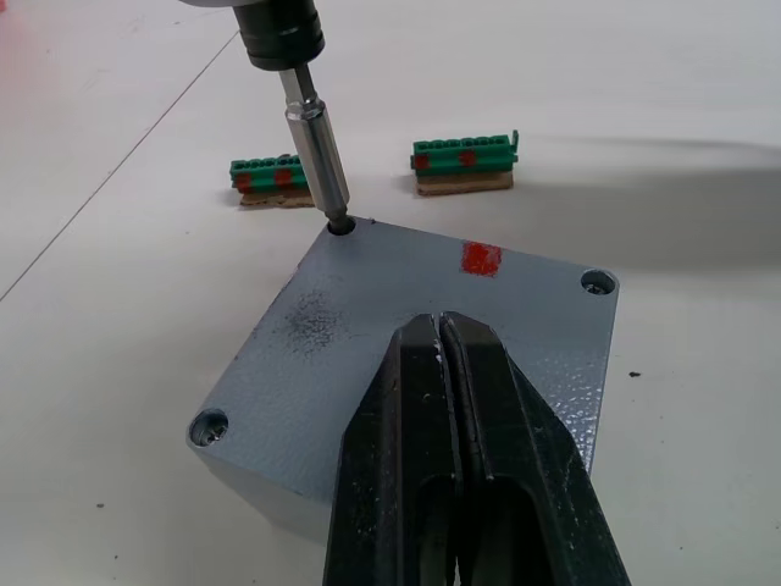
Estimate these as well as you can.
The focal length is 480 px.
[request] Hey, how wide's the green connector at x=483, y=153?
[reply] Maybe 1.6 cm.
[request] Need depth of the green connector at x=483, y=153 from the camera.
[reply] Roughly 21.6 cm.
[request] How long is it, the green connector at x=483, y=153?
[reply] 4.9 cm or so.
